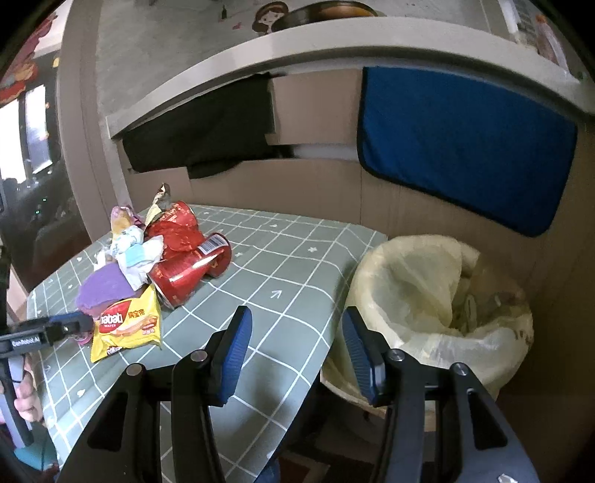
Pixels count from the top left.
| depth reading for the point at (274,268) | 30 cm |
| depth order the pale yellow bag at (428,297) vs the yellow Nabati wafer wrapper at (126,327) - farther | The pale yellow bag |
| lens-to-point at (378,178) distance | 32 cm |
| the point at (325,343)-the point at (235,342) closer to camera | The point at (235,342) |
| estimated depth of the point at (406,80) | 22 cm |
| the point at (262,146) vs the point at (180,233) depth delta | 9 cm |
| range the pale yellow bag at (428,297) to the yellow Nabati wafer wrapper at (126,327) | 34 cm |
